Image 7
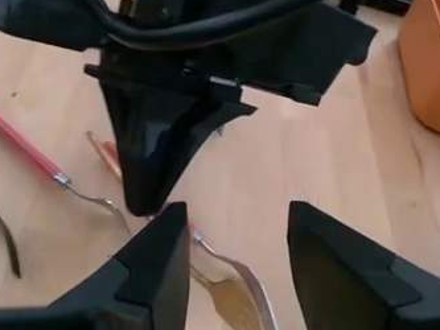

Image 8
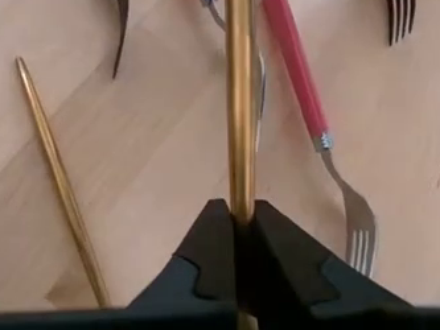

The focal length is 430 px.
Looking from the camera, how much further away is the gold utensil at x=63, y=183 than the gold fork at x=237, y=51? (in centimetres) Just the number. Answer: 8.6
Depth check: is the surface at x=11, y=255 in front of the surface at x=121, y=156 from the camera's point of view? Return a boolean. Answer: true
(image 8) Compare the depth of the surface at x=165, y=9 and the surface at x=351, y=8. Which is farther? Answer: surface at x=351, y=8
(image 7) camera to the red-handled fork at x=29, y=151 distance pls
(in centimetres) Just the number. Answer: 29.8
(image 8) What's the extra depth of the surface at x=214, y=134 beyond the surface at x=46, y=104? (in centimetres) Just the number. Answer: 3.5
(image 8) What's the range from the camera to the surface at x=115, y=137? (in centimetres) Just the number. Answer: 19.7
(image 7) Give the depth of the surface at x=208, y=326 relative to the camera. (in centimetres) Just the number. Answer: 27.7
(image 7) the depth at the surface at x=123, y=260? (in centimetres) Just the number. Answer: 7.2
